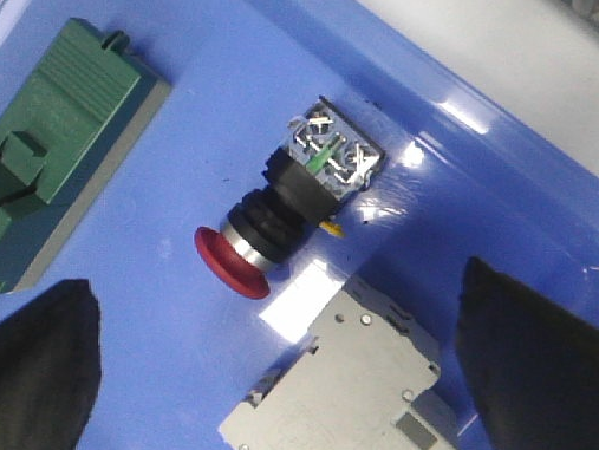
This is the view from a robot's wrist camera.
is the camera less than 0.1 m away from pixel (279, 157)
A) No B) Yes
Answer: A
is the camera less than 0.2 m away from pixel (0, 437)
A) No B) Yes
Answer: B
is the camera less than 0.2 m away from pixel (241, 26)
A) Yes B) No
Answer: B
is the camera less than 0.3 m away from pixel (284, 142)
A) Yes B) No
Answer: A
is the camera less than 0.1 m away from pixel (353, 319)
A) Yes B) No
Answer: B
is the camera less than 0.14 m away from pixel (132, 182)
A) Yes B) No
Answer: B
